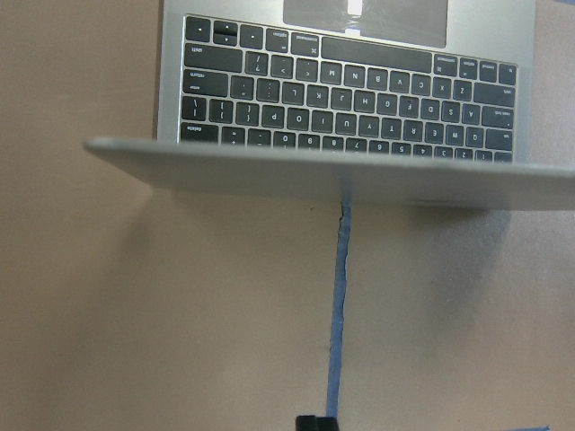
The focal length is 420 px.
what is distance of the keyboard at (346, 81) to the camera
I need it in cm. The keyboard at (346, 81) sits about 32.1 centimeters away.
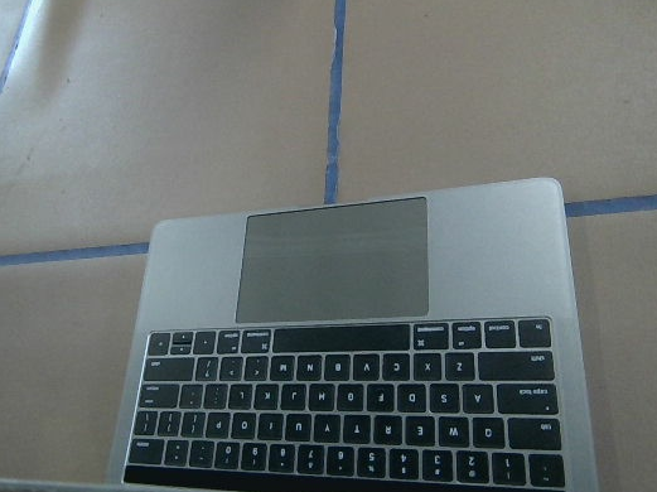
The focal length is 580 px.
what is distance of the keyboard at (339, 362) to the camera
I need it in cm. The keyboard at (339, 362) sits about 37.3 centimeters away.
